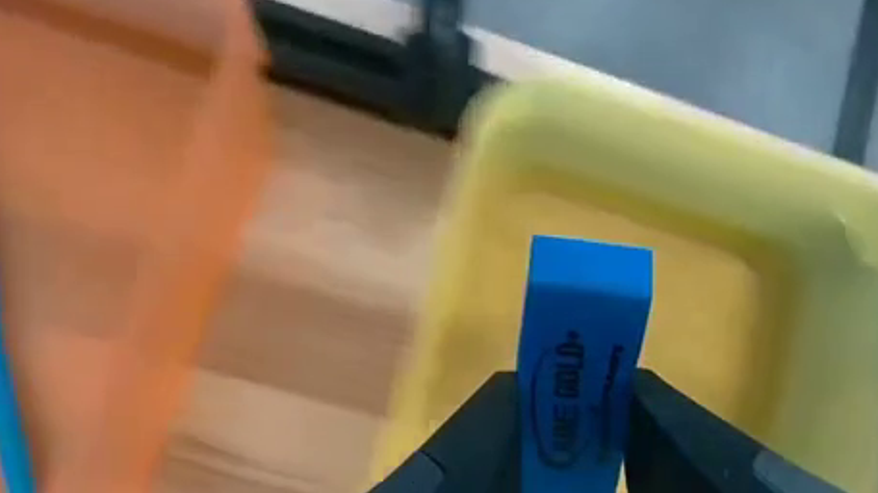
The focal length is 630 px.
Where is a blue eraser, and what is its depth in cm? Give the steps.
Location: (590, 278)
Endpoints: (519, 373), (630, 387)
Size in pixels = √((630 − 519)² + (387 − 373)²) = 112 px
Real size ≈ 1.7 cm
Depth = focal length × real size ÷ size in pixels = 630 × 1.7 ÷ 112 = 9.6 cm
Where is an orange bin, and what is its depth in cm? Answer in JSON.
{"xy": [103, 47], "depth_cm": 20.1}
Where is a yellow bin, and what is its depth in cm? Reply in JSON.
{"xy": [790, 295], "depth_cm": 22.2}
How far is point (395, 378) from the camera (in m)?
0.211
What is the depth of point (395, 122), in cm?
21.8
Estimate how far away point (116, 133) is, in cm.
20.1
